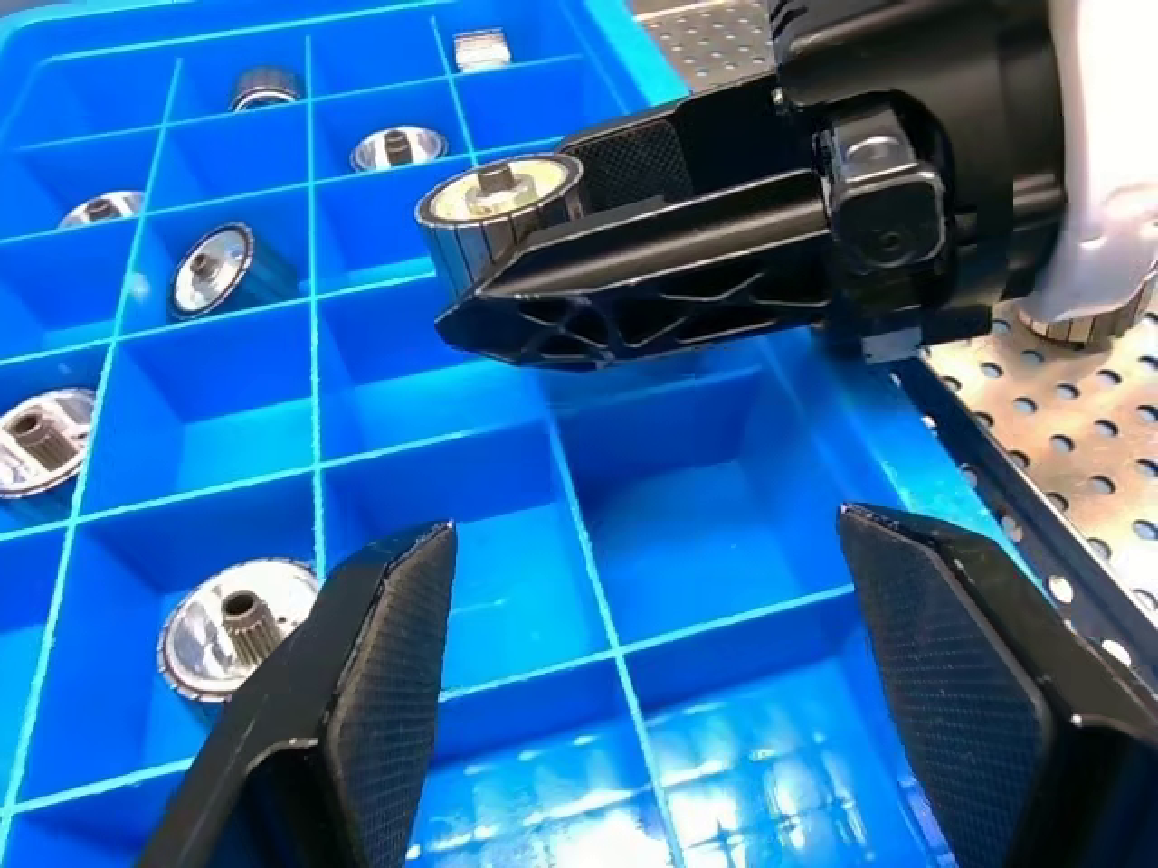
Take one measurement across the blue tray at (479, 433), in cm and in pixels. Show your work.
True size ≈ 18.3 cm
Endpoints: (94, 433), (929, 433)
Size in the image = 929 - 94 = 835 px
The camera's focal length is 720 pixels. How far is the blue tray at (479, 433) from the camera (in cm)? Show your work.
Depth = focal length * true size / size in the image = 720 * 18.3 / 835 = 15.8 cm
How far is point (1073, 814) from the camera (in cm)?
6.1
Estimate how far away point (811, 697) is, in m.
0.156
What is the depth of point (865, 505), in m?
0.105
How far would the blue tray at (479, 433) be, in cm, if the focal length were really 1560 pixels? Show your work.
Depth = focal length * true size / size in the image = 1560 * 18.3 / 835 = 34.2 cm
